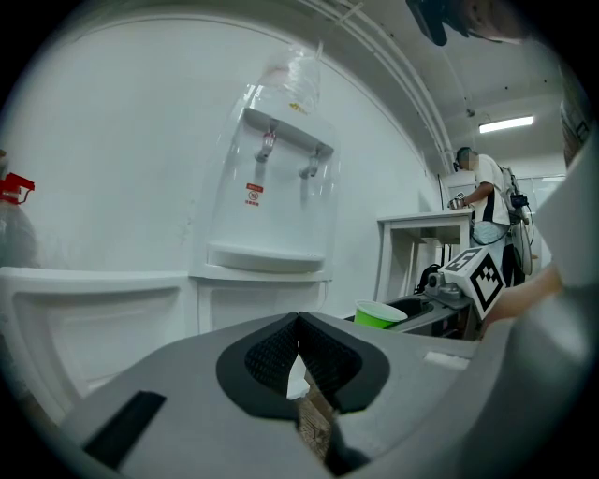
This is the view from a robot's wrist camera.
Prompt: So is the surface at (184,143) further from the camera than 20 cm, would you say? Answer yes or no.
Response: Yes.

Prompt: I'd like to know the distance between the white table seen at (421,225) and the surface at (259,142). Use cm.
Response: About 97.6 cm.

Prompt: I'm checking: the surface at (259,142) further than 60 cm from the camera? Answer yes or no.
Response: No.

